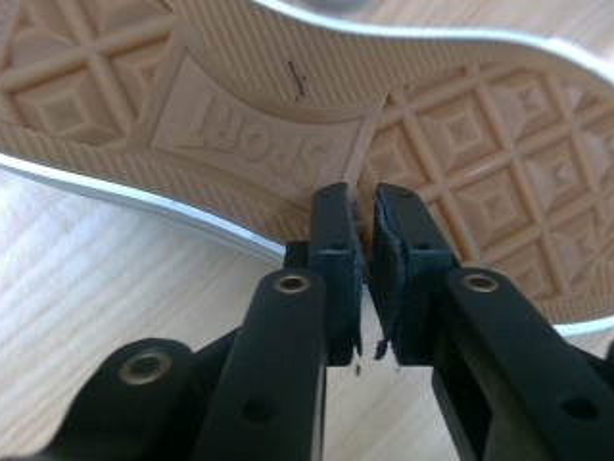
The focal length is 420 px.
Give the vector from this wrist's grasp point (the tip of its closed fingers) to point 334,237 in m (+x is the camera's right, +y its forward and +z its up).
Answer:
(-0.006, -0.016, -0.006)

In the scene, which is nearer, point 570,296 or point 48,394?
point 570,296

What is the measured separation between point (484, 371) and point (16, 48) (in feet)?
0.419

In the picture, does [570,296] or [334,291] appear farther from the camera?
[570,296]

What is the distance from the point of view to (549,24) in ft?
0.576

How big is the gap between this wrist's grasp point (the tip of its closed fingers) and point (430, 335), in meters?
0.037

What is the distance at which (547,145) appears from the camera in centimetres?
14.0

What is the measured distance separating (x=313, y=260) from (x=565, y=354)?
4.7 cm

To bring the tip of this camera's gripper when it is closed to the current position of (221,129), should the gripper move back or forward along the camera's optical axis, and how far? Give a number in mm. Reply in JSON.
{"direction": "forward", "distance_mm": 18}

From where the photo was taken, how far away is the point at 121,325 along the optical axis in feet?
0.556

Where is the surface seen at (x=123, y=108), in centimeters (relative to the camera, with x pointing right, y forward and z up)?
(-4.9, 11.6, 3.3)

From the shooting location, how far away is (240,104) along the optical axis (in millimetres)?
126

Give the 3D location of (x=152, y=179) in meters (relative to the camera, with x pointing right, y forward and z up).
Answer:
(-0.043, 0.120, 0.014)

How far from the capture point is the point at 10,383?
169 mm

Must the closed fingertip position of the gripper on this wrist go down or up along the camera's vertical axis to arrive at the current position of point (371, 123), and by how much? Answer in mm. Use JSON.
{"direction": "up", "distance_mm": 30}

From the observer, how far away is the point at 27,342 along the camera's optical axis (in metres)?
0.170

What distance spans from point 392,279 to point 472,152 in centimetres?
7.0

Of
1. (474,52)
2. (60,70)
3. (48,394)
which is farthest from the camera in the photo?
(48,394)

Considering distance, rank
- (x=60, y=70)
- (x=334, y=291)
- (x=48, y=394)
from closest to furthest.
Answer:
(x=334, y=291) < (x=60, y=70) < (x=48, y=394)

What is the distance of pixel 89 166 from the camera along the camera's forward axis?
114mm

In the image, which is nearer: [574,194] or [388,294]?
[388,294]

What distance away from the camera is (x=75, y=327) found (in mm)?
170

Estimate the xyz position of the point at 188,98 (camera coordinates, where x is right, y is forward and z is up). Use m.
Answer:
(-0.033, 0.121, 0.037)

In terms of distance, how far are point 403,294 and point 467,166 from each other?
0.071 m

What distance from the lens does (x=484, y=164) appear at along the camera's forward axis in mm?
138

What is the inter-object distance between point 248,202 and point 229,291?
0.053 m

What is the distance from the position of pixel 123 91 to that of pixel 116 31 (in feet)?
0.049
